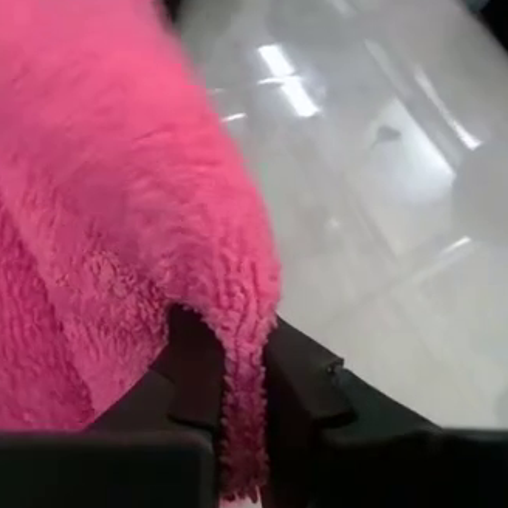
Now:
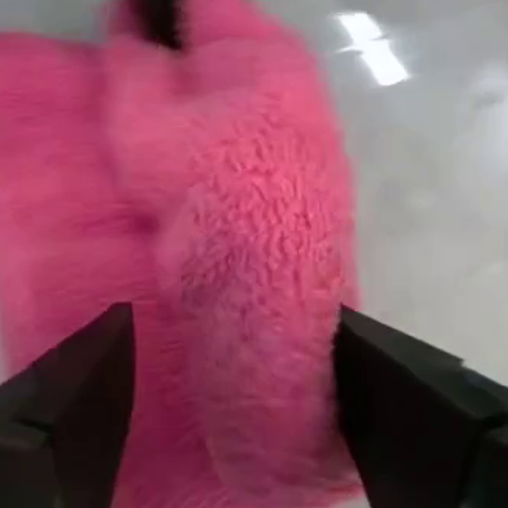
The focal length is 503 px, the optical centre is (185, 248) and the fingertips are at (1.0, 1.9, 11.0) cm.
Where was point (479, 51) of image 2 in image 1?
[381, 89]
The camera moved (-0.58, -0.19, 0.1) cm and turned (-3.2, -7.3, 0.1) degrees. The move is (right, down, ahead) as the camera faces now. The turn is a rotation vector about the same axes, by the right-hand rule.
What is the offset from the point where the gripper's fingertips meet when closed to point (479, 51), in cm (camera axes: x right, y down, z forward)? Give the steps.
Match in image 1: (381, 89)
Lens distortion: small, but the shift is too small to rely on once the turn is undone
Depth by eye ≈ 21.1 cm
Right of the camera ≈ 12.5 cm
Down from the camera ≈ -8.3 cm
From the fingertips = (right, down, depth) - fingertips = (12.5, -8.3, 21.1) - (1.0, 1.9, 11.0) = (11.5, -10.2, 10.1) cm
Is that point where the fingertips would close? no
